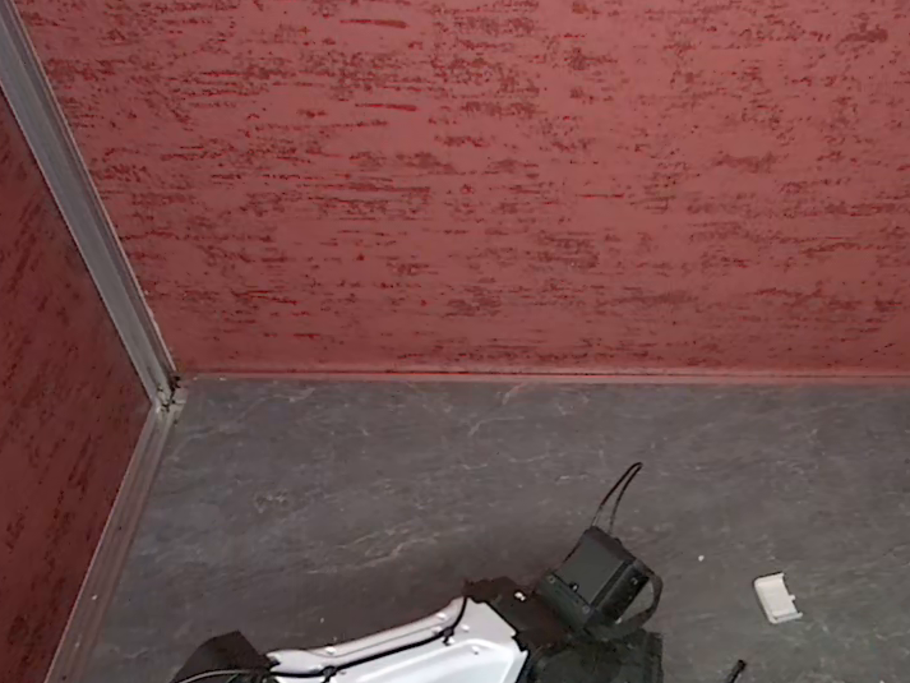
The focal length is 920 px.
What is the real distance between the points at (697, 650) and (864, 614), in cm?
19.3
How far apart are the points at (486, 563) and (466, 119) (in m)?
0.482
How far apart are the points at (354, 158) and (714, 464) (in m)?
0.553
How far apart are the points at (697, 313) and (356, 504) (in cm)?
49.2
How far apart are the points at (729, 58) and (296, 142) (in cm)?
46.5
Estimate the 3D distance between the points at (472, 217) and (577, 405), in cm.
28.1
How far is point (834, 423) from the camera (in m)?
1.205
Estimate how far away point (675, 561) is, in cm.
105.9
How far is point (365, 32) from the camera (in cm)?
90.6
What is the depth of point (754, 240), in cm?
109.7
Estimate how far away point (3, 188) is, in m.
0.933
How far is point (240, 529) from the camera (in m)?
1.085
